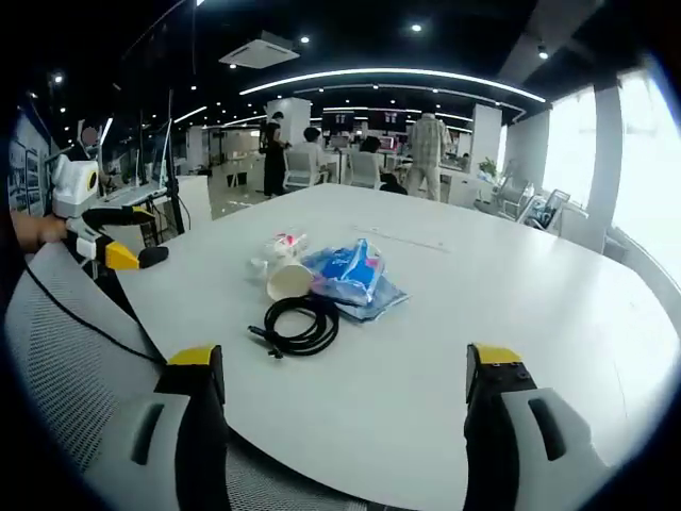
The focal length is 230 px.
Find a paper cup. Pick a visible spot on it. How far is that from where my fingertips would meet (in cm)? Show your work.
Where the fingertips would meet: at (362, 342), depth ~ 12.8 cm
Paper cup: at (289, 281), depth ~ 35.5 cm
Ahead = object depth - fingertip depth = 35.5 - 12.8 = 22.7 cm
Right of the fingertips ~ -9.9 cm
Down from the fingertips ~ -0.6 cm
Straight-line distance = sqrt(ahead**2 + right**2 + down**2) = sqrt(22.7**2 + (-9.9)**2 + (-0.6)**2) = 24.8 cm
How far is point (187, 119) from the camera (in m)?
4.55
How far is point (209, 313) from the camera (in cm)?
30.9
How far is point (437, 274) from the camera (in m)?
0.46
